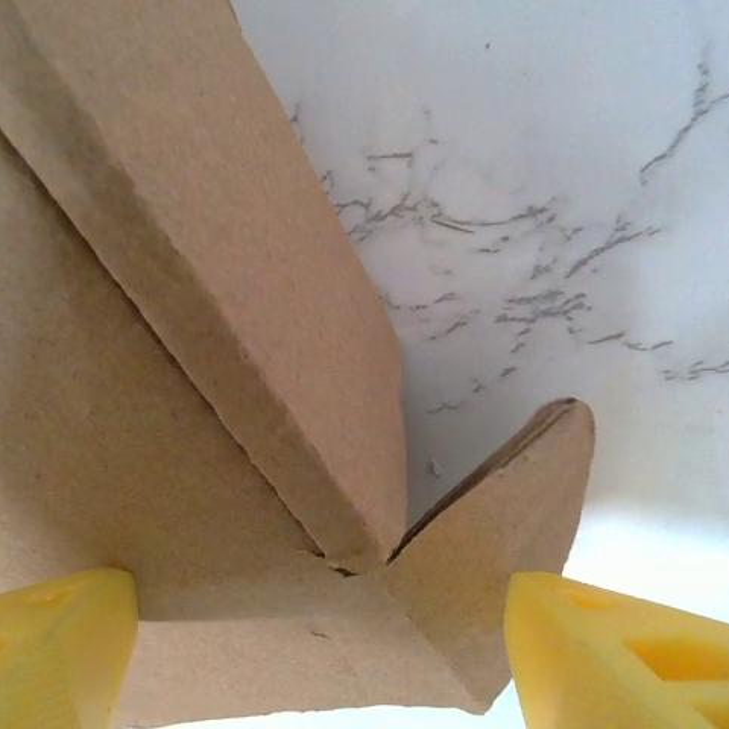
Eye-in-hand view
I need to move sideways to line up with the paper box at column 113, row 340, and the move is 1 inch left.
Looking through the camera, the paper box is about 3 inches away.
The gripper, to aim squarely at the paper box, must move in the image up.
